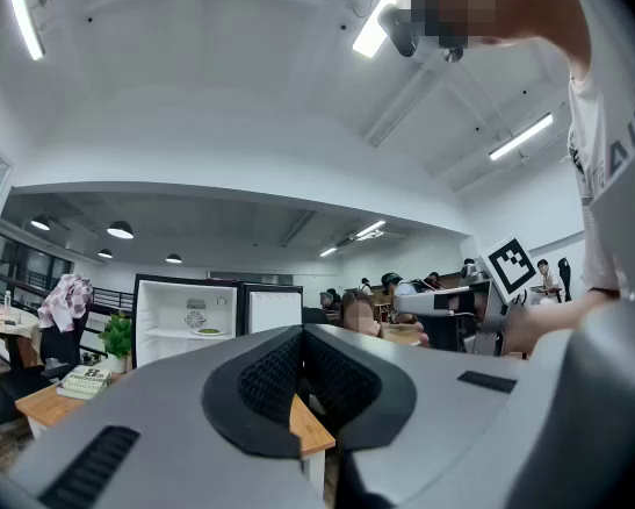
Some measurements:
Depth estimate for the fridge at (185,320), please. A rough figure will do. Seen from the camera, the fridge at (185,320) lies at a depth of 0.67 meters.
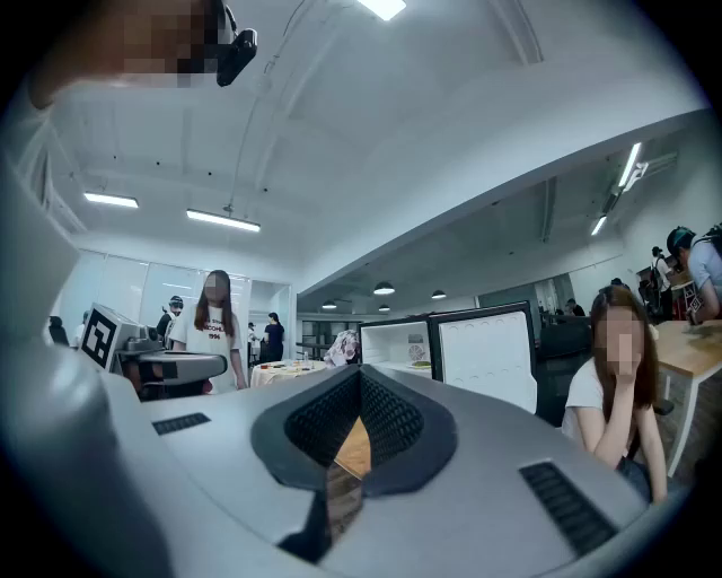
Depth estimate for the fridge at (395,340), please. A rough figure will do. Seen from the camera, the fridge at (395,340) lies at a depth of 0.95 meters.
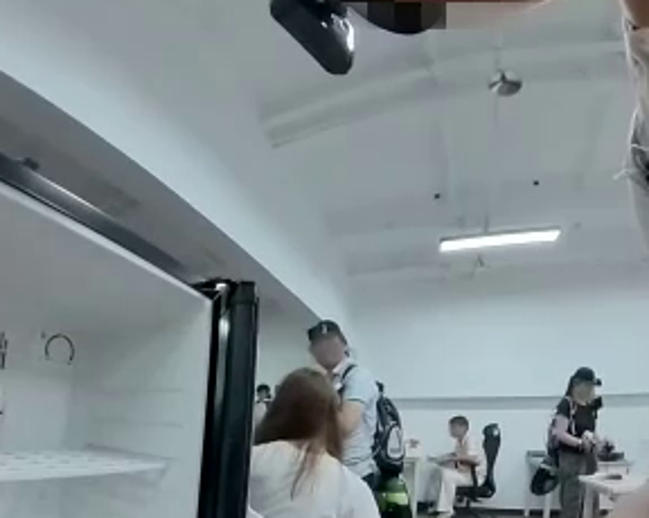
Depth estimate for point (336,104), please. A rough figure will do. Seen from the camera, point (336,104) lies at a depth of 2.95 meters.
